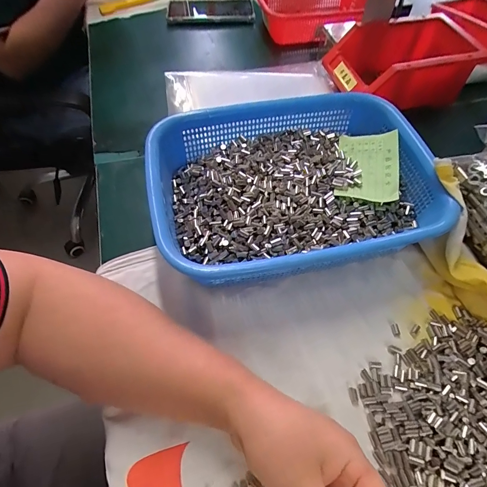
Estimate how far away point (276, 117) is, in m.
0.319
